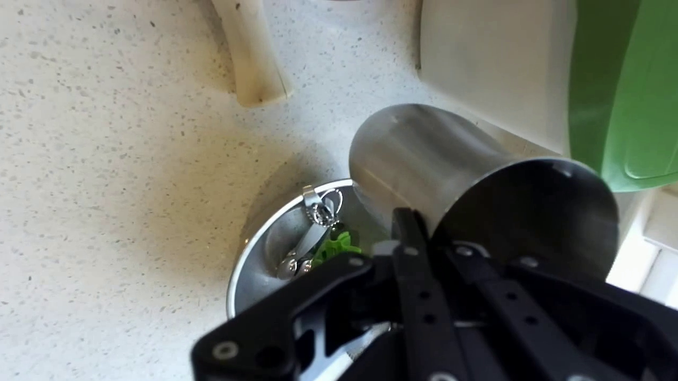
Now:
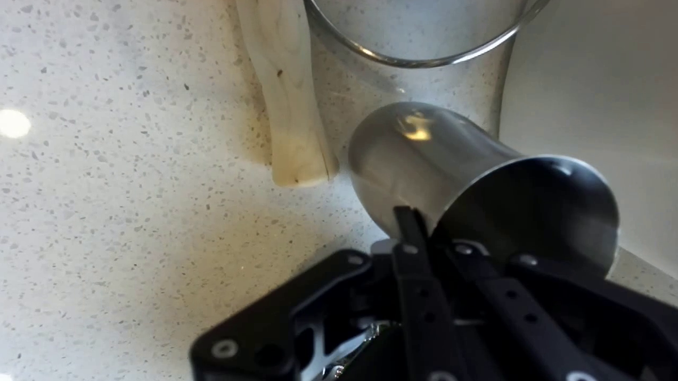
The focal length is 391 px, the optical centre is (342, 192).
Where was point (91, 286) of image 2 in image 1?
[87, 210]
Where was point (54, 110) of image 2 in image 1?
[35, 50]
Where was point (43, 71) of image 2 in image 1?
[20, 13]
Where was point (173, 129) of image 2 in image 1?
[144, 63]
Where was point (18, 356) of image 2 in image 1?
[29, 278]
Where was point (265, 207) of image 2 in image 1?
[232, 131]
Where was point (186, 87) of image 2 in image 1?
[152, 24]
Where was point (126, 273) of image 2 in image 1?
[117, 197]
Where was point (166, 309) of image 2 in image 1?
[156, 227]
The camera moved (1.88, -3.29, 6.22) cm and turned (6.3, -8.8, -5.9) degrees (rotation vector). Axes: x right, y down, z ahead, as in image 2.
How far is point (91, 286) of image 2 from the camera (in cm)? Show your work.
In image 1: (87, 210)
Lens distortion: small
Without the rotation = (87, 210) rotated by (-6.3, 8.8, 5.9) degrees = (161, 229)
Shift in x = 161 − 91 = 70 px
Pixels from centre = 161 − 342 = -181 px
Depth = (focal length × move right − pixels from centre × move ahead) ÷ shift = (391 × 1.88 − (-181) × 6.22) ÷ 70 = (735.08 − (-1125.82)) ÷ 70 = 1860.9 ÷ 70 = 26.6 cm
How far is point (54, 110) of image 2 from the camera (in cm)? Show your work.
In image 1: (35, 50)
Lens distortion: small
Without the rotation = (35, 50) rotated by (-6.3, 8.8, 5.9) degrees = (142, 84)
Shift in x = 142 − 54 = 88 px
Pixels from centre = 142 − 342 = -200 px
Depth = (focal length × move right − pixels from centre × move ahead) ÷ shift = (391 × 1.88 − (-200) × 6.22) ÷ 88 = (735.08 − (-1244)) ÷ 88 = 1979.08 ÷ 88 = 22.5 cm
